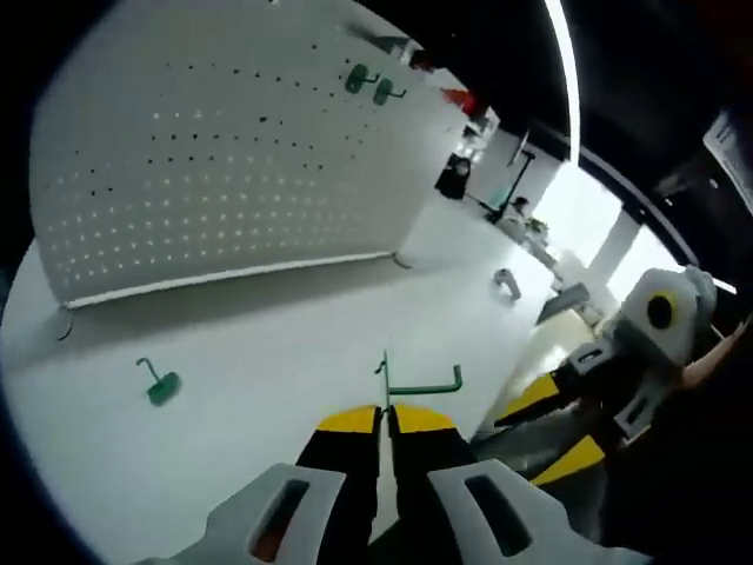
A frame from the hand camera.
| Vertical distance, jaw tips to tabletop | 5.9 inches |
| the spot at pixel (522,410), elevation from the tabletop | 6.6 inches |
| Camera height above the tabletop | 10.1 inches |
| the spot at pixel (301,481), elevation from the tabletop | 7.2 inches |
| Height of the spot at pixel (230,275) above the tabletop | 0.0 inches |
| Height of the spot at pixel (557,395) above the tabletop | 7.2 inches |
